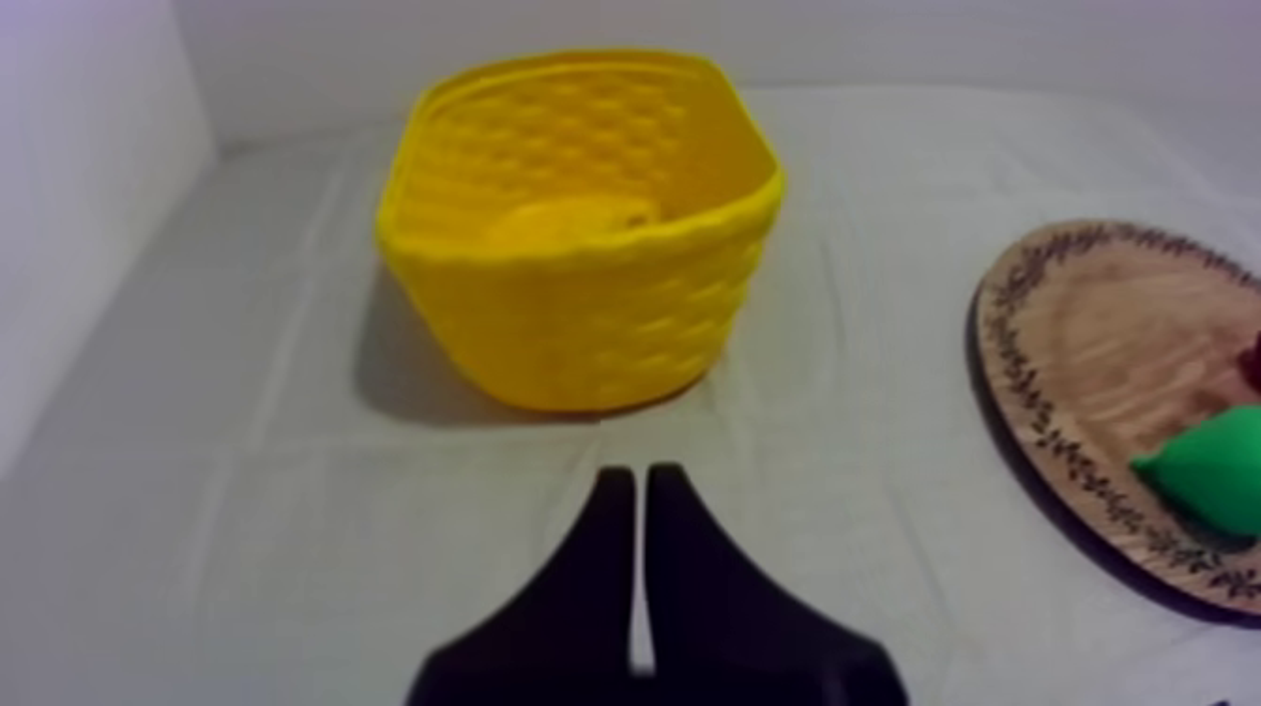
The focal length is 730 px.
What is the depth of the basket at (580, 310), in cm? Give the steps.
True span: about 18.2 cm
Edges: (376, 230), (770, 230)
Span in the image = 770 - 376 = 394 px
Depth = focal length * true span / span in the image = 730 * 18.2 / 394 = 33.7 cm
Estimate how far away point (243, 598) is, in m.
0.30
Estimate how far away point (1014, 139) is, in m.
0.60
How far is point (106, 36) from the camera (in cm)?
47.2
